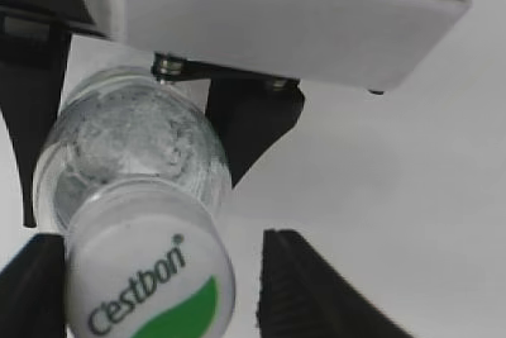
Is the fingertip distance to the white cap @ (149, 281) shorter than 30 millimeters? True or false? true
